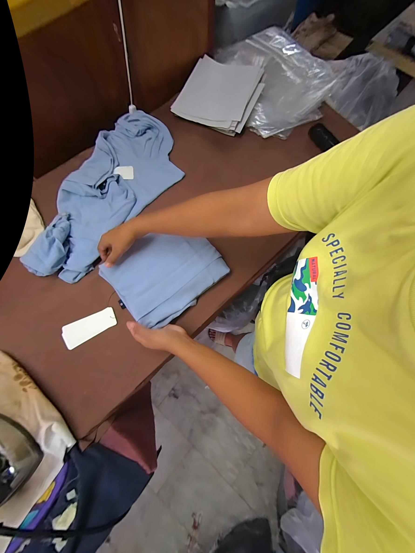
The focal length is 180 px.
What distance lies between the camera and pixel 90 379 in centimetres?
42.3

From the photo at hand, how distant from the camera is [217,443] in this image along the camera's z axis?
3.929ft

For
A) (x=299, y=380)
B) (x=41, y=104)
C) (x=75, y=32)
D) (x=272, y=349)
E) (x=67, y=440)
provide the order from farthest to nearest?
(x=41, y=104) > (x=75, y=32) > (x=67, y=440) > (x=272, y=349) > (x=299, y=380)

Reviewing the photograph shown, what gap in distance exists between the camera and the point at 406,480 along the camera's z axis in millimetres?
112

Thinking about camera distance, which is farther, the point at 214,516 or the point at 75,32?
the point at 214,516

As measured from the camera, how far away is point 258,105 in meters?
0.613

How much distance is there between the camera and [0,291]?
1.575 feet

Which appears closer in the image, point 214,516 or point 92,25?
point 92,25

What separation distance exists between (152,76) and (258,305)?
2.739ft

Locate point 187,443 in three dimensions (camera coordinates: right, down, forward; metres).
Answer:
(-0.128, 1.085, 1.185)

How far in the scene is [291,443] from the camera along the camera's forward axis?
9.10 inches

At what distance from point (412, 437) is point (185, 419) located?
1.360m

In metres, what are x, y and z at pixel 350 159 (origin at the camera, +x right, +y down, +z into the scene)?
(0.141, -0.116, 0.180)

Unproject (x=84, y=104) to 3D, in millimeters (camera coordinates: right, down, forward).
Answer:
(-375, -524, 554)

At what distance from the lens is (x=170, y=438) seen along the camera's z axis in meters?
1.160

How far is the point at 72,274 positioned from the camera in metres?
0.452

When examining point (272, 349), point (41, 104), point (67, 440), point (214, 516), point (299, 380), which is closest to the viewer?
point (299, 380)

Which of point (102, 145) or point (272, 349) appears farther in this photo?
point (102, 145)

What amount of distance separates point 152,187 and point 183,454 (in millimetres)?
1509

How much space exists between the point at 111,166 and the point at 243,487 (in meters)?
1.839

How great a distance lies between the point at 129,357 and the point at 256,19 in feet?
3.973

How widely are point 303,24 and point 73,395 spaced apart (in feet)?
7.177

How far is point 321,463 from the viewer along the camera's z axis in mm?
186
